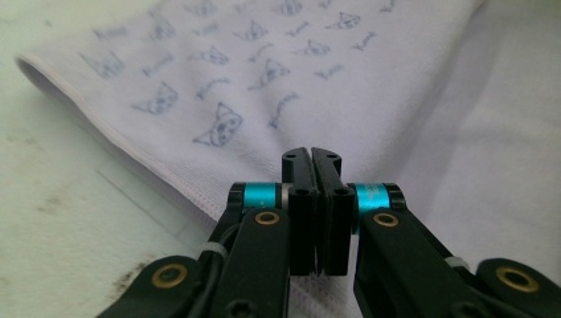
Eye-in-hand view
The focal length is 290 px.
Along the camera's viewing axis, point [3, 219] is 158 millimetres out.
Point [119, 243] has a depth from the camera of 152 millimetres.
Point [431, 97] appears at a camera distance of 218 millimetres.
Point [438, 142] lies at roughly 196 millimetres from the camera.
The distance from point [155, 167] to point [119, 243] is 44 millimetres.
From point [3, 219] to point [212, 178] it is 117 millimetres.
